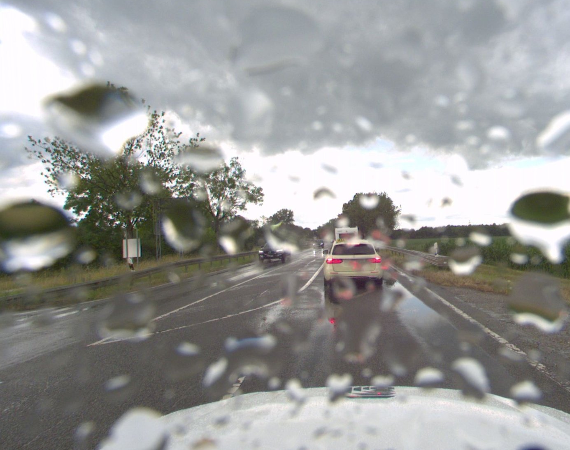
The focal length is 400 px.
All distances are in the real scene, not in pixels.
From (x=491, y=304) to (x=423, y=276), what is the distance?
5836 millimetres

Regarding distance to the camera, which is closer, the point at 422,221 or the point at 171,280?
the point at 422,221

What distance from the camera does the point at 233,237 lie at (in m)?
77.0

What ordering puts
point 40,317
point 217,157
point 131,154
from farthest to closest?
point 217,157, point 131,154, point 40,317

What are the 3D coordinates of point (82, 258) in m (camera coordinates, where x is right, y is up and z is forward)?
(-20.13, -3.45, 45.27)

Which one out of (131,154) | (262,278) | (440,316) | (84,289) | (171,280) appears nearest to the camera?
(440,316)

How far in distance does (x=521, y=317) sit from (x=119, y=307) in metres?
9.18

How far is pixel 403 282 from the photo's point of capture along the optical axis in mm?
12388

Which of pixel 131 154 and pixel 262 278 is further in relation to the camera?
pixel 131 154

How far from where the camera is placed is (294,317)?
7.74 metres

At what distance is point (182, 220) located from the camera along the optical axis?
105 feet

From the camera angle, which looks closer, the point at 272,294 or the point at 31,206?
the point at 272,294

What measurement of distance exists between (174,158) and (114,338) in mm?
24609

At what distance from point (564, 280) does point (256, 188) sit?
104ft

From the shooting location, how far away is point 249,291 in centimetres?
1210

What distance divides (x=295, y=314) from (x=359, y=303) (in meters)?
1.76

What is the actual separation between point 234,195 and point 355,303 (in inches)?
1484

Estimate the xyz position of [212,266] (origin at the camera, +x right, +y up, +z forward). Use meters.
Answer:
(-4.42, -2.67, 26.95)

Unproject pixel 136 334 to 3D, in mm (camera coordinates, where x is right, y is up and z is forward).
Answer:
(-2429, -1846, 7296)

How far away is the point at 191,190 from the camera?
42.6m

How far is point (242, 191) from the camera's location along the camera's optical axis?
46.3m

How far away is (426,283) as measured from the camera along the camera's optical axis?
11.9 metres

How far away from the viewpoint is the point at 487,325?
620cm
